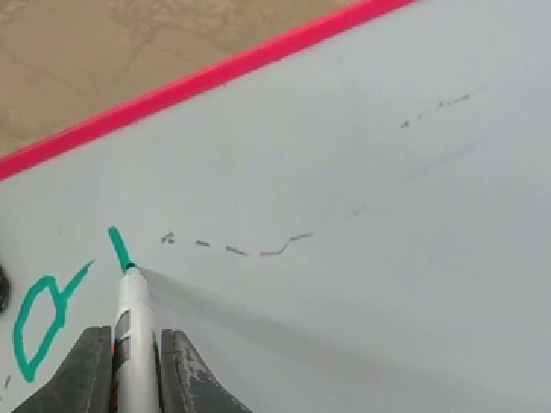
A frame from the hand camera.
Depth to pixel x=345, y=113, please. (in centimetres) 17.1 cm
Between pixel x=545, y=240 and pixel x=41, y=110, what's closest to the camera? Pixel x=545, y=240
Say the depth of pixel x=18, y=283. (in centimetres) 16.4 cm
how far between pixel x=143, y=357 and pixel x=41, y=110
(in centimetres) 46.1 cm
